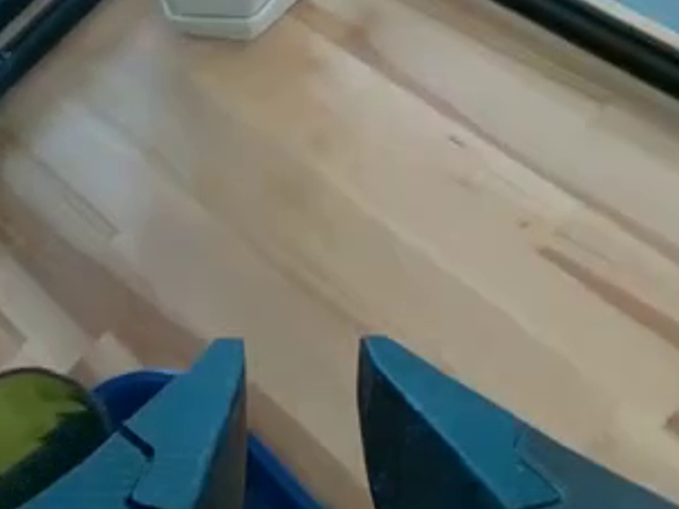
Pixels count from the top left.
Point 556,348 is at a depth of 45.8 cm.
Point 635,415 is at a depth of 44.0 cm.
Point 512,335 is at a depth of 46.3 cm.
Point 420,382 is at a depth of 9.1 cm.
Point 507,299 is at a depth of 47.1 cm.
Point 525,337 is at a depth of 46.2 cm.
